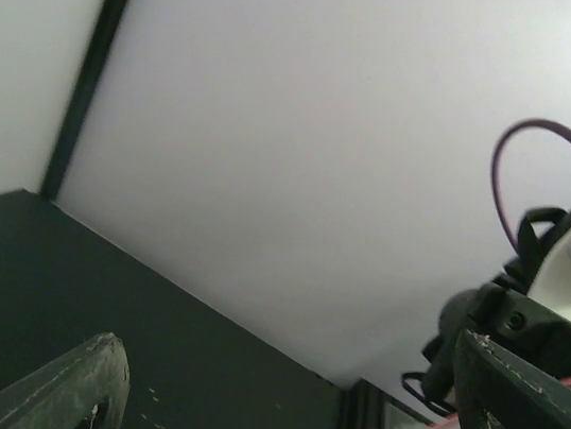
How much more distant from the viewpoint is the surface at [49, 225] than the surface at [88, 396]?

0.67 meters

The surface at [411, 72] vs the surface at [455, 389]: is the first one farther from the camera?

yes

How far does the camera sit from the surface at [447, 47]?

0.63 meters

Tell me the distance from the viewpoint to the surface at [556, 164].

0.64 meters

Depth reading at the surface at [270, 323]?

0.83 meters

